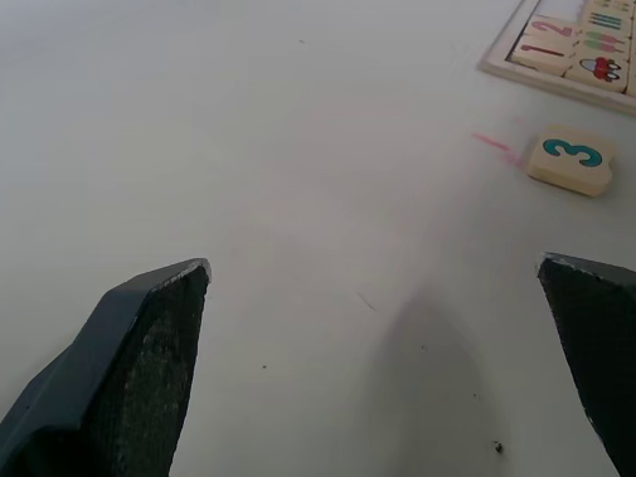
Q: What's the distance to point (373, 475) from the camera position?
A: ~10.4 cm
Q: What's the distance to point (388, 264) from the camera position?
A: ~14.5 cm
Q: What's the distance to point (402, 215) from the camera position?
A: ~16.1 cm
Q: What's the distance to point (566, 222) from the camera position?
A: ~16.5 cm
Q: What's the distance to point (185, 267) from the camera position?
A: ~9.3 cm
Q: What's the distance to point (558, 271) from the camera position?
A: ~9.5 cm
